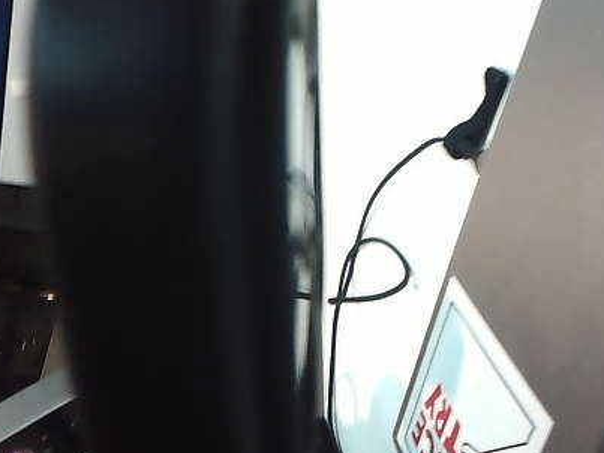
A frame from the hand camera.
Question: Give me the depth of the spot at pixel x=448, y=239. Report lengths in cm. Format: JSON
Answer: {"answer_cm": 35.8}

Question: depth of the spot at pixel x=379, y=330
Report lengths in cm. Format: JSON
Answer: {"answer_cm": 43.8}

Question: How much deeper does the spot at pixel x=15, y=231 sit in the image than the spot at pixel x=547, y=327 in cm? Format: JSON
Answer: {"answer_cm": 433.7}

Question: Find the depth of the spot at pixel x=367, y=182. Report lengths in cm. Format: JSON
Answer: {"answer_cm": 49.8}

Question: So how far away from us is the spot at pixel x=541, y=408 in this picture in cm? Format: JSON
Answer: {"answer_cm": 23.0}

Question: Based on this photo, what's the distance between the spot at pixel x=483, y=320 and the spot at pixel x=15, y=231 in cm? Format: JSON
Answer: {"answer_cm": 470.5}

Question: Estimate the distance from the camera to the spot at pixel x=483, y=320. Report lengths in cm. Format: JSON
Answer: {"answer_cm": 27.4}

